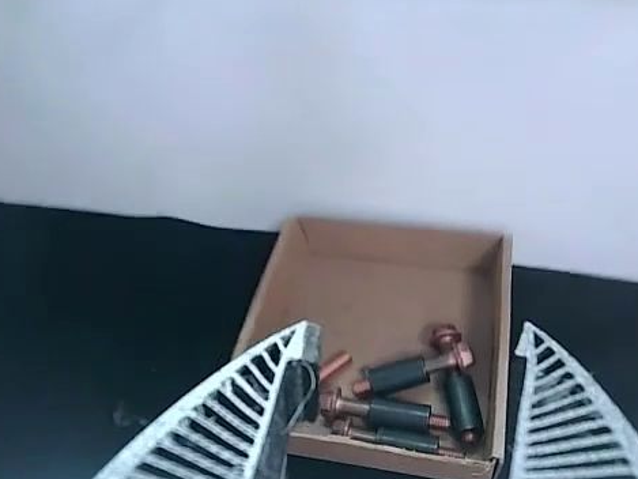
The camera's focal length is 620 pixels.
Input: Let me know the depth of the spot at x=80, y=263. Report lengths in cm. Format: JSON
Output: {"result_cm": 49.8}
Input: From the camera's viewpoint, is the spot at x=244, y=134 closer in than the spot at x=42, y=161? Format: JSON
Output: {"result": true}
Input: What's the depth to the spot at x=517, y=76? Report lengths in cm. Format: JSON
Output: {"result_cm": 33.8}
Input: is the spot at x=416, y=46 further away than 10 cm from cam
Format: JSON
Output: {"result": true}
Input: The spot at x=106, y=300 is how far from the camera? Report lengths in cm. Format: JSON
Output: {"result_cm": 46.8}
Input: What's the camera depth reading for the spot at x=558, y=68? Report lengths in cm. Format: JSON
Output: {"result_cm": 32.8}
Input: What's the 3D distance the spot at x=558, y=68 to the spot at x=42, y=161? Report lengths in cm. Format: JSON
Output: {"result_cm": 39.2}
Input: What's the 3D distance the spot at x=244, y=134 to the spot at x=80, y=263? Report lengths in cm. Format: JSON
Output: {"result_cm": 17.9}
